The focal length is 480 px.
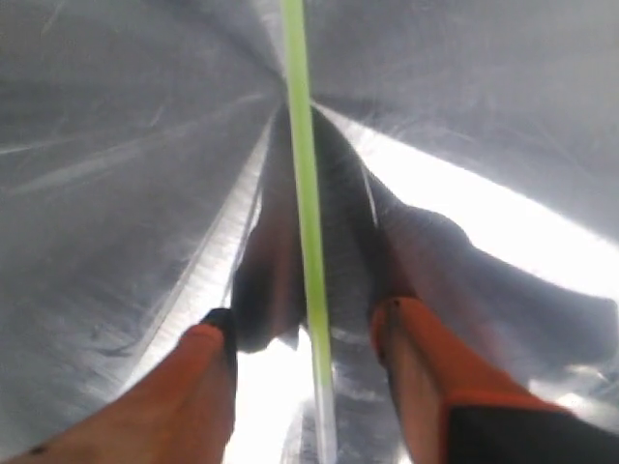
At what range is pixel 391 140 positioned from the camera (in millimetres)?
111

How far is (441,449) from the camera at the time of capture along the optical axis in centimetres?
7.8

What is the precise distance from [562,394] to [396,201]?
0.207ft

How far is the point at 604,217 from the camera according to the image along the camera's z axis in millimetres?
109

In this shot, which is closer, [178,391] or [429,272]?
[178,391]

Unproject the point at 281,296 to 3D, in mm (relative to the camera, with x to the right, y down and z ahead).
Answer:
(-6, 21, 119)

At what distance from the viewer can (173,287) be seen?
0.122m

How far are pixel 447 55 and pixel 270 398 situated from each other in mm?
94

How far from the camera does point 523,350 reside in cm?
11.6

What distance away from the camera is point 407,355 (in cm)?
9.8

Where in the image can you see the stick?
[305, 214]

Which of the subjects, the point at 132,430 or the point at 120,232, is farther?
the point at 120,232

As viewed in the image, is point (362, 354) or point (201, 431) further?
point (362, 354)

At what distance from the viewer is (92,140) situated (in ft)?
0.387

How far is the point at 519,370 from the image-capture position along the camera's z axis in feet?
0.386

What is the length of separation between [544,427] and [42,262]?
118 mm

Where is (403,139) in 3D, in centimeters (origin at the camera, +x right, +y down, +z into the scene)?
(2.2, -1.6, 11.0)

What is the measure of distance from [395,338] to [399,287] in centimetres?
1.4
